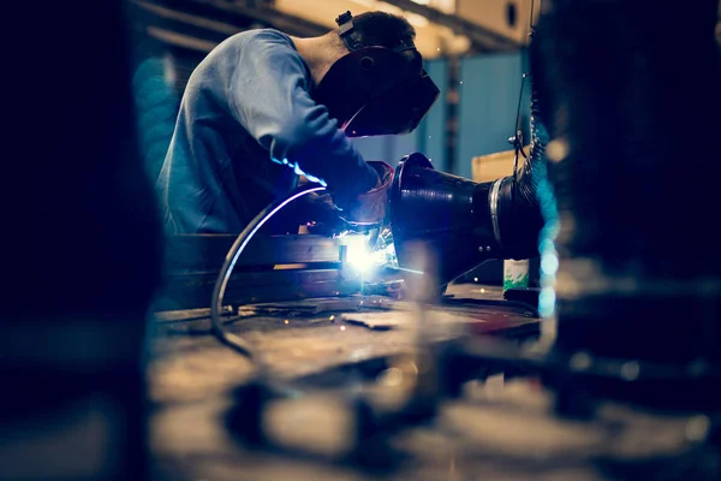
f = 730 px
[INFO] the welding cable at column 233, row 260 observed depth: 1.6 metres
